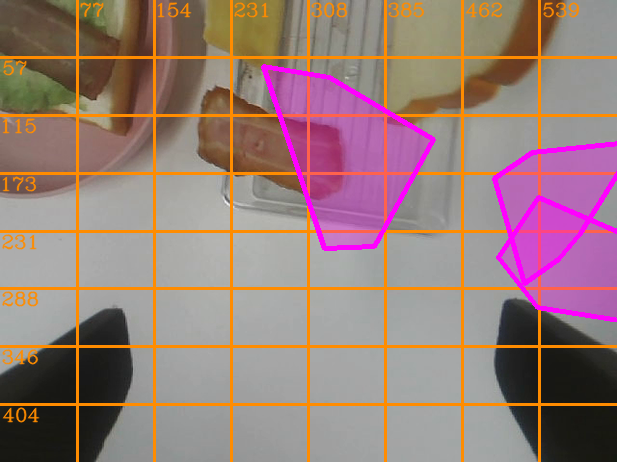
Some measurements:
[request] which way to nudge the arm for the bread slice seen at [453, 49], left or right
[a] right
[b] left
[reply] [a] right
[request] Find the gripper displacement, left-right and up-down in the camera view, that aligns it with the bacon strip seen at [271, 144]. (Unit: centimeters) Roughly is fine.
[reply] Left: 2 centimetres, up: 1 centimetre
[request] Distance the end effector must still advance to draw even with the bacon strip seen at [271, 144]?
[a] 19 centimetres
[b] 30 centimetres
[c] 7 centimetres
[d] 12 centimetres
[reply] [a] 19 centimetres
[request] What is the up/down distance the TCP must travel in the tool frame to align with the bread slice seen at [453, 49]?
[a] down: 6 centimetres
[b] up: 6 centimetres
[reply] [b] up: 6 centimetres
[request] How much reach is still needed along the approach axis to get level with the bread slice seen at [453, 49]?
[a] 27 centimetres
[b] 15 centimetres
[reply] [b] 15 centimetres
